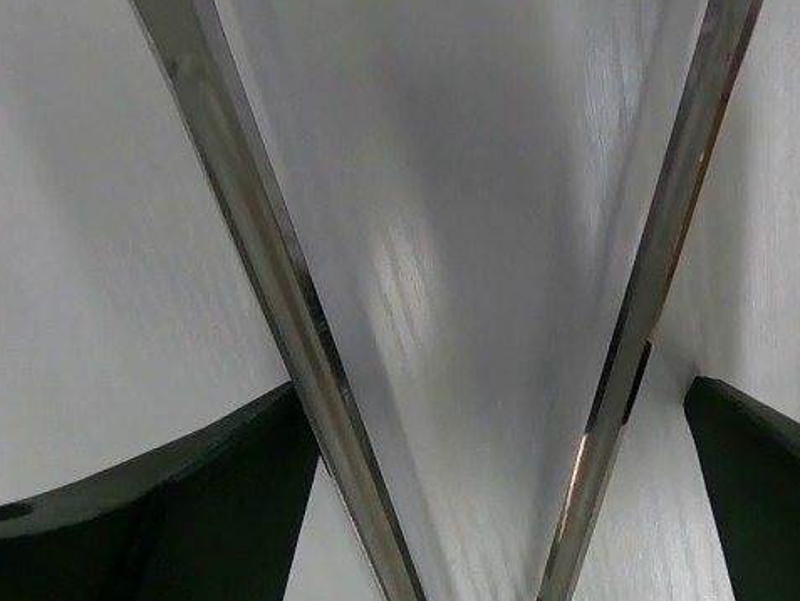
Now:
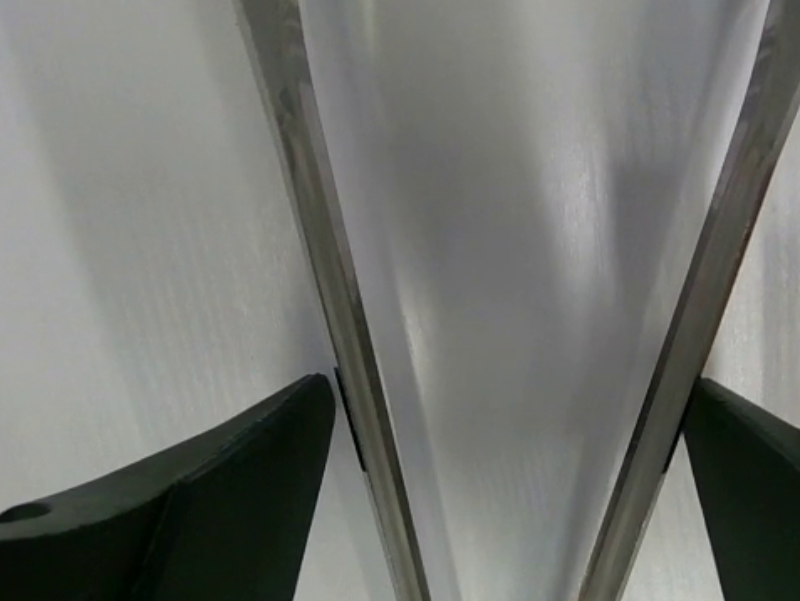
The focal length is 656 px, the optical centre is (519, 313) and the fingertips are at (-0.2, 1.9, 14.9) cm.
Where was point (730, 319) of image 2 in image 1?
[769, 212]
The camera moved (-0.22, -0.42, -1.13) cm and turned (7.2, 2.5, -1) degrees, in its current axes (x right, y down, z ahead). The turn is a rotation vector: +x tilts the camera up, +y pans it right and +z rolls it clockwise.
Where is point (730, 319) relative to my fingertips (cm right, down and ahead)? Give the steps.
Same point in image 1: (769, 212)
Lens distortion: small
Corrected for the turn = (769, 212) rotated by (-7.2, -2.5, 1) degrees = (735, 300)
Disparity in y = 300 − 319 = -19 px
Pixels from centre = 300 − 313 = -13 px
Depth = (focal length × move down − pixels from centre × move ahead) ÷ disparity = (656 × (-0.42) − (-13) × (-1.13)) ÷ (-19) = (-275.52 − 14.69) ÷ (-19) = -290.21 ÷ (-19) = 15.3 cm
Right of the camera = (x − centre x) × depth ÷ focal length = (730 − 519) × 15.3 ÷ 656 = 4.9 cm
Down from the camera = (y − centre y) × depth ÷ focal length = (319 − 313) × 15.3 ÷ 656 = 0.1 cm
From the fingertips = (right, down, depth) − fingertips = (4.9, 0.1, 15.3) − (-0.2, 1.9, 14.9) = (5.1, -1.8, 0.4) cm
Between the fingers? no
